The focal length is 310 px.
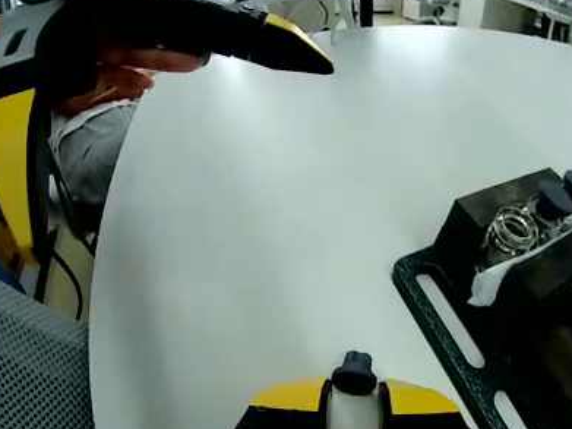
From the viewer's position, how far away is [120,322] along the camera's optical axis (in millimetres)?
155

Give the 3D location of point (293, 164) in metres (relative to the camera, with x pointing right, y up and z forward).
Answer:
(0.005, 0.036, 0.225)

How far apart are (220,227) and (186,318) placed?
6.2cm

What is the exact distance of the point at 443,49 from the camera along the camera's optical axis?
1.339 feet

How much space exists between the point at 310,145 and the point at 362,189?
0.065 meters

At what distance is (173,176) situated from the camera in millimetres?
241

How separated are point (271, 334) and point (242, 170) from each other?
0.425 ft

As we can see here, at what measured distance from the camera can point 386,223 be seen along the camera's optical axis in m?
0.173

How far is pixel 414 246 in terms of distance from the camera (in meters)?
0.159

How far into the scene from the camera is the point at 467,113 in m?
0.252

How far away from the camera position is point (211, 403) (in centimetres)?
11.9

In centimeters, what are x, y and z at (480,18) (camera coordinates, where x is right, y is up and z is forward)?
(207.2, 233.1, 250.6)

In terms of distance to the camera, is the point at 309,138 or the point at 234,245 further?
the point at 309,138

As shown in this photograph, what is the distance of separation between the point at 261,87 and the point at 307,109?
0.297 feet

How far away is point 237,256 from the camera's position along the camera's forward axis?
0.571ft

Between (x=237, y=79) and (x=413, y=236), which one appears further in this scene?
(x=237, y=79)

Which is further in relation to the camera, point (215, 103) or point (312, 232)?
point (215, 103)

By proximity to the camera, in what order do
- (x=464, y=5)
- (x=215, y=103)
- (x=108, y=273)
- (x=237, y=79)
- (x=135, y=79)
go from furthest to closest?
(x=464, y=5) → (x=237, y=79) → (x=215, y=103) → (x=108, y=273) → (x=135, y=79)

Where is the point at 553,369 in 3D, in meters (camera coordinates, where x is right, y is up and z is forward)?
(0.103, -0.062, 0.076)

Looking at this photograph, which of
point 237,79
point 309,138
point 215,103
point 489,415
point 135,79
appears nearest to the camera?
point 489,415

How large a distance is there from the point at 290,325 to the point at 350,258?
49 millimetres

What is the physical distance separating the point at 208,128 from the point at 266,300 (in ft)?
0.648

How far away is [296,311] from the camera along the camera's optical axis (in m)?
0.145
